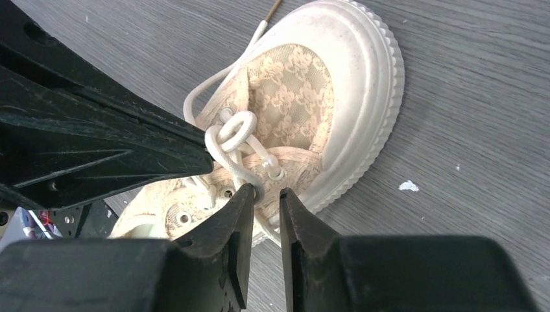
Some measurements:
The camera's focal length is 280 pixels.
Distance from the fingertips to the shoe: 0.047 metres.
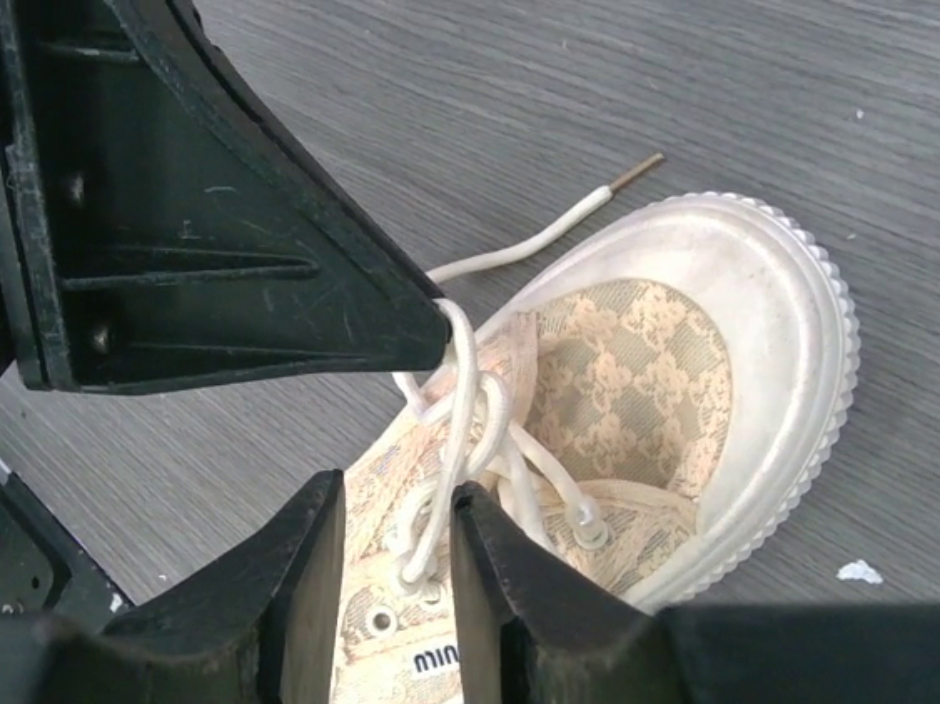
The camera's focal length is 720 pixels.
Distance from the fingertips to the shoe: 0.084 metres.
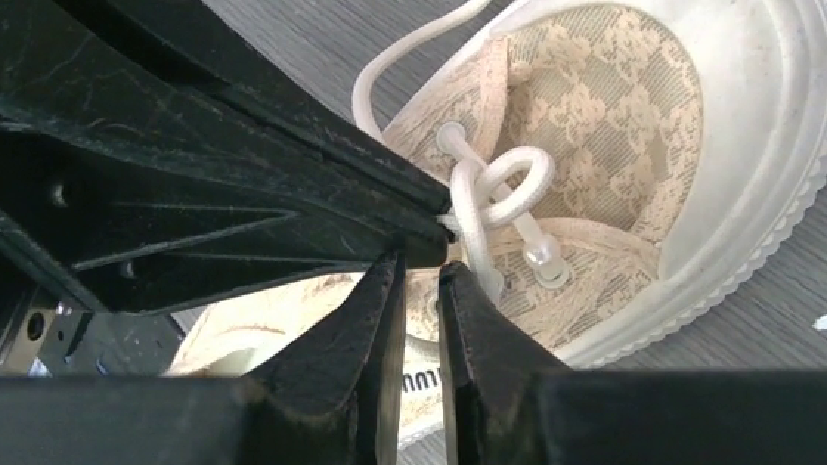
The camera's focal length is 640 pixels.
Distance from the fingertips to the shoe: 0.070 metres.
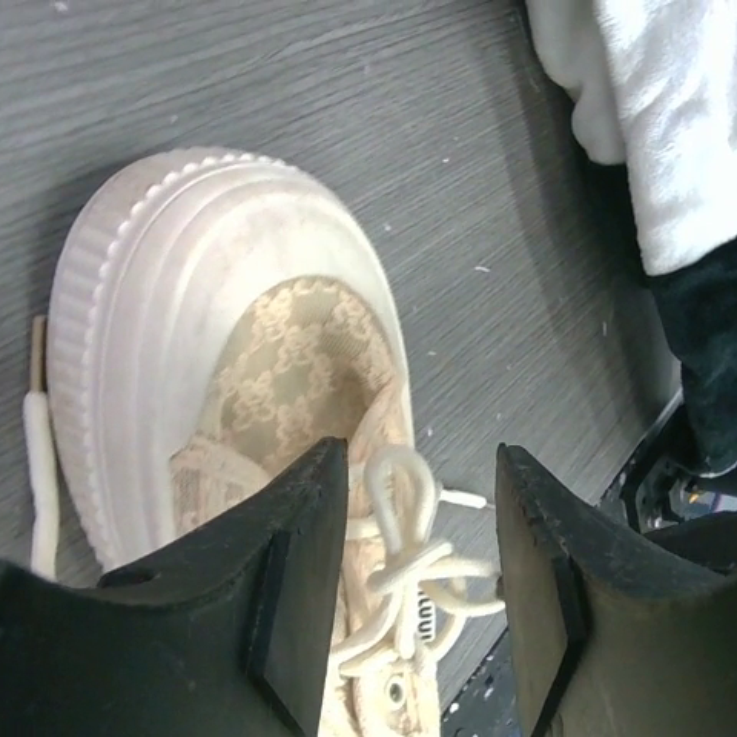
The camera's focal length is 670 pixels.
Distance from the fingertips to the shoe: 0.052 metres.
